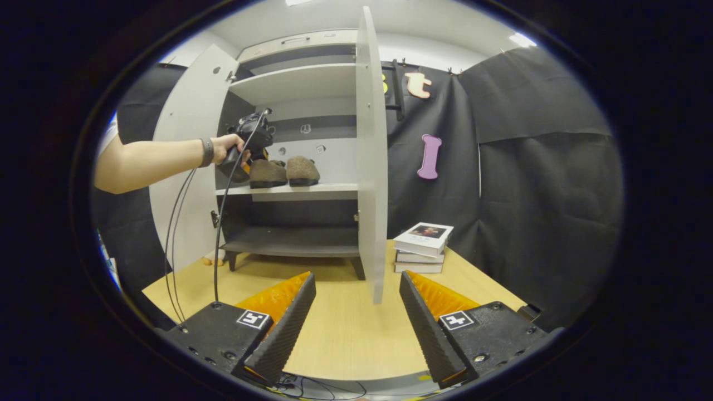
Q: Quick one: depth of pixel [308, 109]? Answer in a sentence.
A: In camera coordinates, pixel [308, 109] has a depth of 65.8 centimeters.
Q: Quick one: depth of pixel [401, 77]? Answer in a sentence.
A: In camera coordinates, pixel [401, 77] has a depth of 83.6 centimeters.
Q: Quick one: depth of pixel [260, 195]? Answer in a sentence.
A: In camera coordinates, pixel [260, 195] has a depth of 70.1 centimeters.
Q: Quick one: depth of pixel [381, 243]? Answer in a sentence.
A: In camera coordinates, pixel [381, 243] has a depth of 21.9 centimeters.
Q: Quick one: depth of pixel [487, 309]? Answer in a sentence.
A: In camera coordinates, pixel [487, 309] has a depth of 6.1 centimeters.
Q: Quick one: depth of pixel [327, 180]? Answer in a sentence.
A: In camera coordinates, pixel [327, 180] has a depth of 71.7 centimeters.
